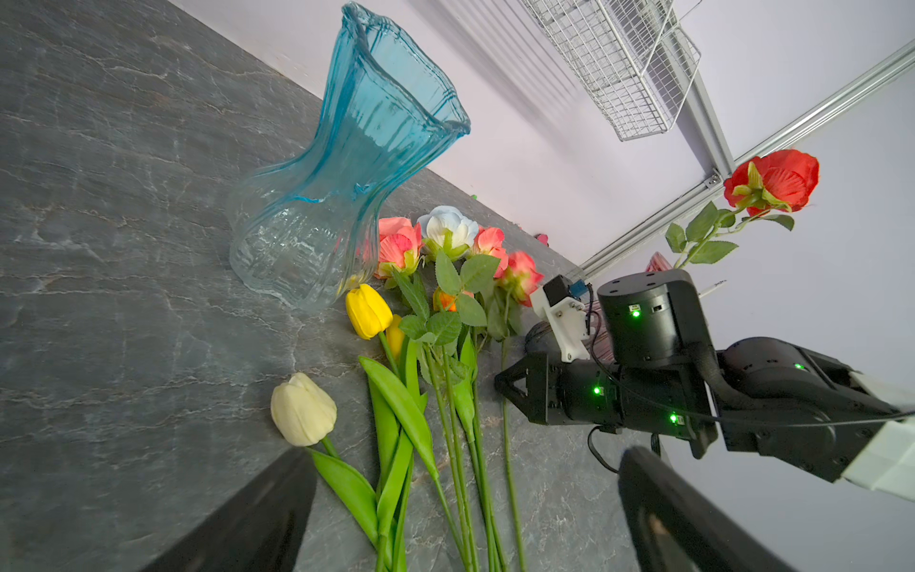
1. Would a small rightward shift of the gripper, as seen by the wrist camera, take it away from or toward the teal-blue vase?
away from
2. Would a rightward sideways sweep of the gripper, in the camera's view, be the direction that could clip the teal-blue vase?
no
